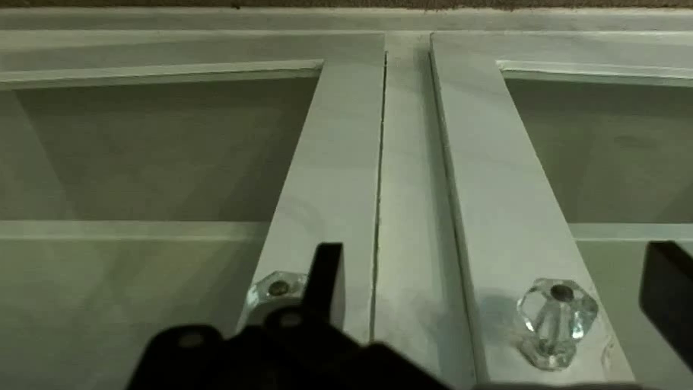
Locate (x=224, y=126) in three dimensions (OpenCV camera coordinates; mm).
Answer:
(-132, -76, 624)

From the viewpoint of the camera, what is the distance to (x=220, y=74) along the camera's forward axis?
55.5 cm

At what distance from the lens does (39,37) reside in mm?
648

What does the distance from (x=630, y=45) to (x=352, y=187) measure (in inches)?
15.84

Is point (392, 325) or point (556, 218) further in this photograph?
point (556, 218)

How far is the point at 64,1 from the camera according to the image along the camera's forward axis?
702mm

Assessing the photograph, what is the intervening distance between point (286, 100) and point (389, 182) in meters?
0.245

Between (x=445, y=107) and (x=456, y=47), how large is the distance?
0.147m

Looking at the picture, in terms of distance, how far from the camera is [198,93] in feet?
1.918

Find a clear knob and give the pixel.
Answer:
(558, 319)

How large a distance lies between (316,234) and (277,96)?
30.3 cm

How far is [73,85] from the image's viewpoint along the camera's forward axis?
57.7 cm

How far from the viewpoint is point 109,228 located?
0.397 m

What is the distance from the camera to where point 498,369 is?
0.723 feet

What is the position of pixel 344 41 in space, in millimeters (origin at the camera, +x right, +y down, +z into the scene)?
(-1, -159, 578)

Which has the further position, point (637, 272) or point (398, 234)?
point (637, 272)

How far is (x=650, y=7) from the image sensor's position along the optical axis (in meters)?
0.644
